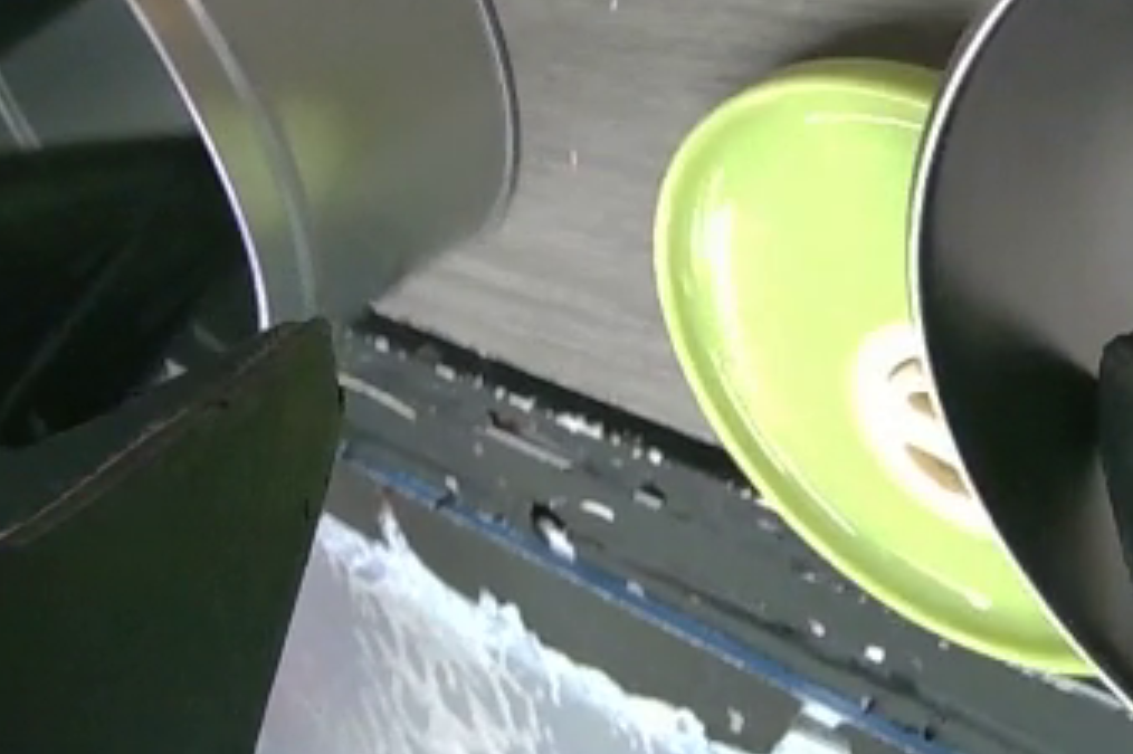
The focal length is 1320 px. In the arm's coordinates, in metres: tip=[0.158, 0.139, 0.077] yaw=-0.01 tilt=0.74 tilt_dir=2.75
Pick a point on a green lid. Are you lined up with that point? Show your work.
Green lid: at (786, 192)
Spot straight below the gripper: (1022, 104)
Error right in the image ≈ -0.034 m
Error up in the image ≈ -0.025 m
Image right, in the arm's axes = (cos(yaw), sin(yaw)) = (cos(-0.01), sin(-0.01)) = (1.000, -0.010)
Image up, in the arm's axes = (-sin(yaw), cos(yaw)) = (0.010, 1.000)
Move = error right × image right + error up × image up = -0.034 × (1.000, -0.010) + (-0.025) × (0.010, 1.000) = (-0.034, -0.025) m
Goal = tip + move = (0.158, 0.139) + (-0.034, -0.025) = (0.124, 0.114) m
Length of the move = √((-0.034)² + (-0.025)²) = 0.042 m
Lined up (within 0.02 m)? 0.042 ≥ 0.02, so no
